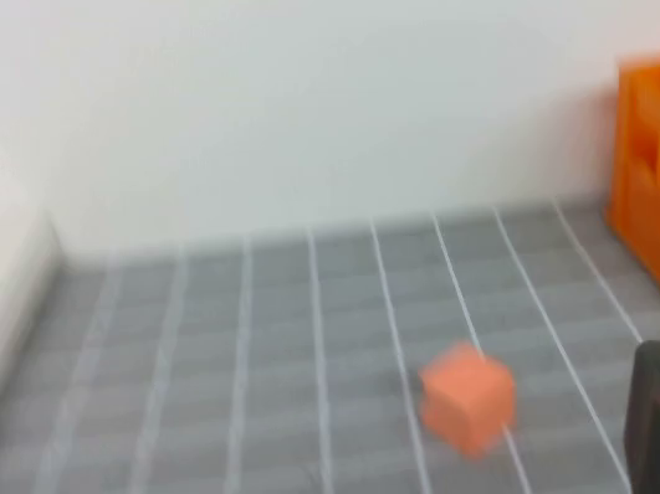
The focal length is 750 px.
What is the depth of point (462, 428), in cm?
38.5
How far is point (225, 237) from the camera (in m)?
0.59
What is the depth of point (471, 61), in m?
0.54
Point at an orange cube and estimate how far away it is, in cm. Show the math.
Position in the image: (470, 394)
Edge pixels: (433, 431), (500, 364)
Apparent span = √((500 − 433)² + (431 − 364)²) = 95 px
Actual span ≈ 5.1 cm
Distance from the camera = focal length × actual span / apparent span = 750 × 5.1 / 95 = 40.3 cm
